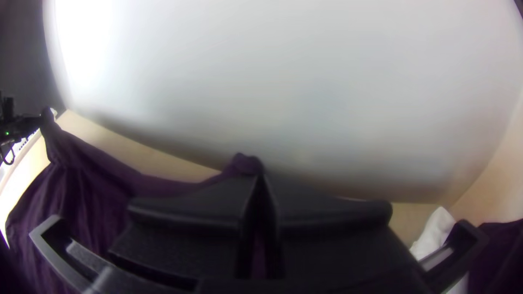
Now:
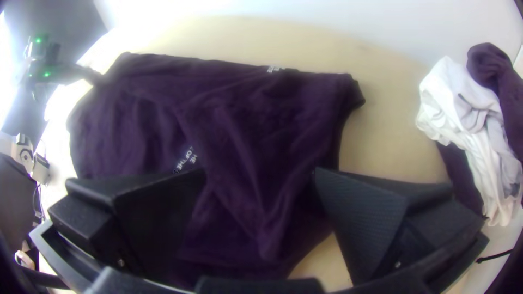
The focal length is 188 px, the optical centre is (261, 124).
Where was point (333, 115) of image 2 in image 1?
out of view
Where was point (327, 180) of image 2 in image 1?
on the gripper
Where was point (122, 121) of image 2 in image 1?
out of view
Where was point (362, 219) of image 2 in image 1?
on the gripper
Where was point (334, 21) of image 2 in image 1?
[268, 148]
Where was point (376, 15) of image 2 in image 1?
[333, 137]
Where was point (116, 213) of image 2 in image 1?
on the gripper
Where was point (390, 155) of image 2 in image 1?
out of view
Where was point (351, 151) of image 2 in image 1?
out of view
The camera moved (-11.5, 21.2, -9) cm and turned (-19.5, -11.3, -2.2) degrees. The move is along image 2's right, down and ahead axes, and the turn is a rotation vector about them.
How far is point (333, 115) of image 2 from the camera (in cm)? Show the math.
Match in image 1: out of view, so can't triangulate
Estimated depth ≈ 21.0 cm
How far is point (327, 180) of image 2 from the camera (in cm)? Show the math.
Match in image 1: it moves with the camera, so can't triangulate
Estimated depth ≈ 9.3 cm
